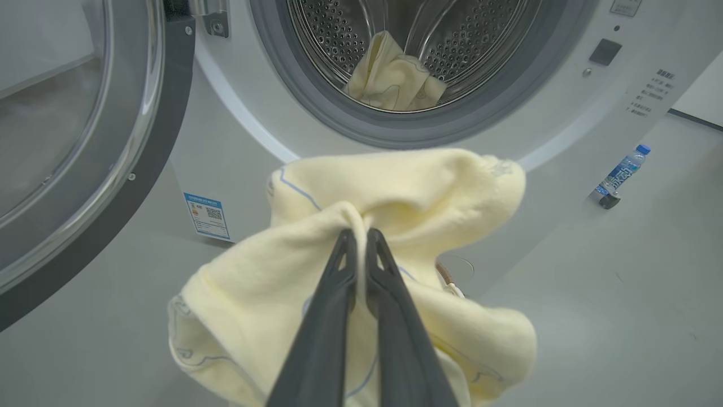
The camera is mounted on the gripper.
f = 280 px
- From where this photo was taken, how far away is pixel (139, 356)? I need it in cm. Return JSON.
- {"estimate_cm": 40.7}
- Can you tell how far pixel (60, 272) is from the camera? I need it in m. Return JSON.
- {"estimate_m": 0.207}
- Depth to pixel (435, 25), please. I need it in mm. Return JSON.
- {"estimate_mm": 561}
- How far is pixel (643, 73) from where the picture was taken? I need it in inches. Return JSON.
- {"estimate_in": 10.2}
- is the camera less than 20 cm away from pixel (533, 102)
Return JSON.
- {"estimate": false}
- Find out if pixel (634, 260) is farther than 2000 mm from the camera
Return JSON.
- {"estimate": false}
